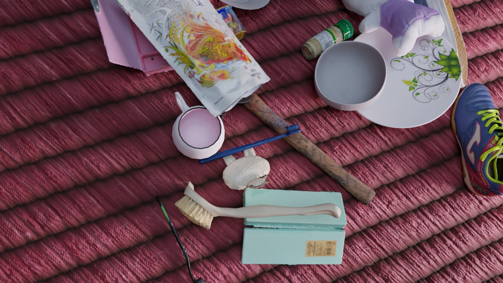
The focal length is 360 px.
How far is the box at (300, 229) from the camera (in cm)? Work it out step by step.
Opposite edges: (243, 223), (346, 223)
True span ≈ 18.4 cm
Span in the image = 346 − 243 = 103 px
Distance = focal length × true span ÷ span in the image = 360 × 18.4 ÷ 103 = 64.3 cm
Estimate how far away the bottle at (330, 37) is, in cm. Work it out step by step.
Opposite edges: (302, 53), (351, 25)
True span ≈ 11.5 cm
Span in the image = √((351 − 302)² + (53 − 25)²) = 56 px
Distance = focal length × true span ÷ span in the image = 360 × 11.5 ÷ 56 = 73.9 cm
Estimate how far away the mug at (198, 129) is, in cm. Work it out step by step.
Opposite edges: (175, 92), (210, 156)
True span ≈ 12.7 cm
Span in the image = √((210 − 175)² + (156 − 92)²) = 73 px
Distance = focal length × true span ÷ span in the image = 360 × 12.7 ÷ 73 = 62.6 cm
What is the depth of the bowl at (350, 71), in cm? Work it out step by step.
Opposite edges: (314, 75), (386, 75)
True span ≈ 13.9 cm
Span in the image = 386 − 314 = 72 px
Distance = focal length × true span ÷ span in the image = 360 × 13.9 ÷ 72 = 69.5 cm
